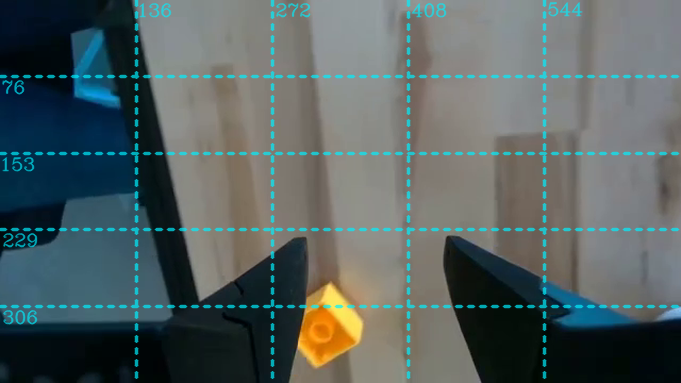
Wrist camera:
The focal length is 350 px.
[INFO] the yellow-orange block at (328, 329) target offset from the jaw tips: 0.8 in left / 3.2 in down / 2.2 in forward.
